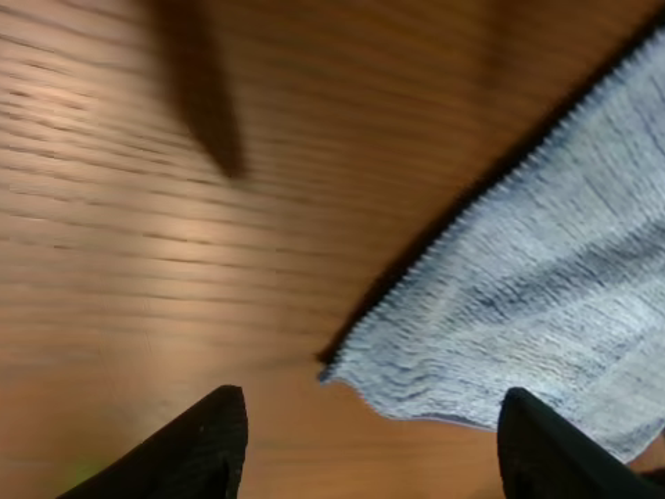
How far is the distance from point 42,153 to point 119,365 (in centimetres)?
7.3

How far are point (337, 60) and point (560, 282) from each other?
0.124 metres

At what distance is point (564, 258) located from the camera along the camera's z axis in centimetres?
15.9

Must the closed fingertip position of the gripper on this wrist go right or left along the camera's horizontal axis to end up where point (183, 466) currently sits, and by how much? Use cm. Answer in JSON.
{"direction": "left", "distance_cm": 2.9}

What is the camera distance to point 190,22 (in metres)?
0.087

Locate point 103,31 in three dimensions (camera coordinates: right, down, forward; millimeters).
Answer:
(-42, -40, 85)

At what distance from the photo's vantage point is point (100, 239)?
0.114 meters

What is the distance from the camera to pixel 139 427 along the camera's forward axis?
0.168 meters

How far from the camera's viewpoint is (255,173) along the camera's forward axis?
0.111 m

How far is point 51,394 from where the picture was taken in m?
0.146

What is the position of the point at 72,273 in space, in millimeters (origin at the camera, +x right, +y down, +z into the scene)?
(-65, 6, 118)

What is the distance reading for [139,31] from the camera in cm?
8.6

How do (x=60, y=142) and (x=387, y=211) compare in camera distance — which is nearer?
(x=60, y=142)

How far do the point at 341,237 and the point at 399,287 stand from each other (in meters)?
0.032

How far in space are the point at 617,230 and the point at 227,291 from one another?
137 mm

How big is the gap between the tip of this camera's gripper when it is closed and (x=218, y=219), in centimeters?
5.9

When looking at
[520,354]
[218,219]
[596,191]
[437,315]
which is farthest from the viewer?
[520,354]

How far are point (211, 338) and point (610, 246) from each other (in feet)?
0.479

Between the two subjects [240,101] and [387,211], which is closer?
[240,101]

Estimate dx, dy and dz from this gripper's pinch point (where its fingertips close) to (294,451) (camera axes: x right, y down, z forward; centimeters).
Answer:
(-2.4, 5.8, 11.1)

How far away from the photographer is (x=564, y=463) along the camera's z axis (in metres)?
0.063

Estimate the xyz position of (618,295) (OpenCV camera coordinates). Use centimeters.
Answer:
(12.4, 2.0, 18.4)

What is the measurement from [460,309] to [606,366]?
0.121 meters

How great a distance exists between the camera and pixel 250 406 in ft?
0.574

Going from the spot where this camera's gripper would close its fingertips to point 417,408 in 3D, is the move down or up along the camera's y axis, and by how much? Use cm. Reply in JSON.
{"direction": "down", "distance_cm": 4.0}

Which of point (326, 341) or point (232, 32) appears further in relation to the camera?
point (326, 341)

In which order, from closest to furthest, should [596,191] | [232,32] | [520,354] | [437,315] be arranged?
[232,32] < [596,191] < [437,315] < [520,354]
